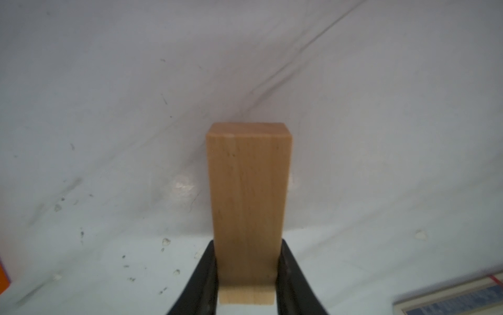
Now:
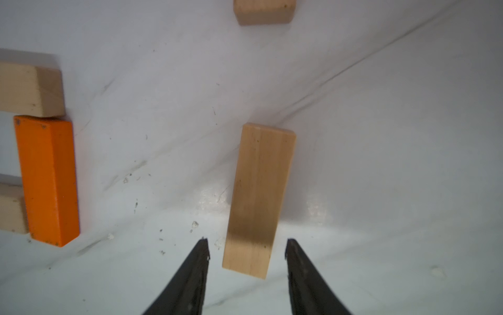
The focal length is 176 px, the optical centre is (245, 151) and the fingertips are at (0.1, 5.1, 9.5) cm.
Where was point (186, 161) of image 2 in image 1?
[139, 170]
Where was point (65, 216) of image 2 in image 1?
out of view
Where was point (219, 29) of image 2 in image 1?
out of view
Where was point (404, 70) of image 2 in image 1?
[397, 22]
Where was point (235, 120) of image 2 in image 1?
[196, 109]
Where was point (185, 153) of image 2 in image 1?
[135, 160]
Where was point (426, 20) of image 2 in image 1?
out of view
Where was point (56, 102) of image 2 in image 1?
out of view
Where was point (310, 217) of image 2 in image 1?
[296, 208]
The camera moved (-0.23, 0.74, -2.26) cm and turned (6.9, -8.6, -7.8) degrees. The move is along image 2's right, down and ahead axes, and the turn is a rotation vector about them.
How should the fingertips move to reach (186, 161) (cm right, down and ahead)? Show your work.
In image 1: (139, 170)
Lens distortion: small
With the camera's turn undone = (139, 170) rotated by (-6.9, 8.6, 7.8) degrees = (168, 177)
Shift in x = 168 − 186 = -18 px
Pixels from centre = 168 − 245 = -77 px
Depth = (focal length × move right − pixels from centre × move ahead) / shift = (176 × (-0.23) − (-77) × (-2.26)) / (-18) = (-40.48 − 174.02) / (-18) = -214.5 / (-18) = 11.9 cm
Right of the camera = (x − centre x) × depth / focal length = (186 − 245) × 11.9 / 176 = -4.0 cm
Down from the camera = (y − centre y) × depth / focal length = (161 − 151) × 11.9 / 176 = 0.7 cm
From the fingertips = (right, down, depth) − fingertips = (-4.0, 0.7, 11.9) − (0.1, 5.1, 9.5) = (-4.1, -4.4, 2.4) cm
Is that point where the fingertips would close? no
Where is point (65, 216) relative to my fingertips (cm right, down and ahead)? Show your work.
In image 1: out of view, so can't triangulate
Depth ≈ 12.6 cm
Right of the camera ≈ -12.9 cm
Down from the camera ≈ 4.4 cm
From the fingertips = (right, down, depth) − fingertips = (-12.9, 4.4, 12.6) − (0.1, 5.1, 9.5) = (-13.0, -0.7, 3.1) cm
Is that point where the fingertips would close? no
